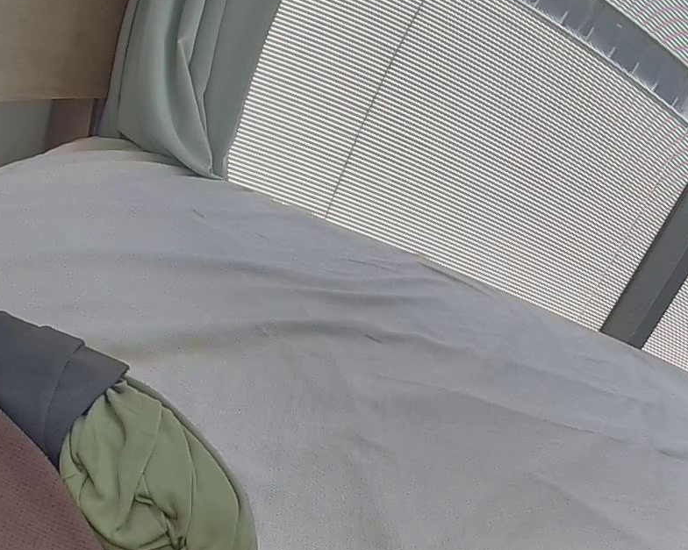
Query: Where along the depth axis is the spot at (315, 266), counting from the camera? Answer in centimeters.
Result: About 78.3 cm
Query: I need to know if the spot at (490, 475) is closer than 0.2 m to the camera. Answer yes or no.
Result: No
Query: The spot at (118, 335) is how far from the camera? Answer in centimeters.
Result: About 41.1 cm
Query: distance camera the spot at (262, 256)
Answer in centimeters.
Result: About 72.9 cm
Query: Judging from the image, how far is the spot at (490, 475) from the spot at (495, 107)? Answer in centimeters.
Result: About 105.1 cm
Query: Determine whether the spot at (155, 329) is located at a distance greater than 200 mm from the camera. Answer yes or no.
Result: Yes
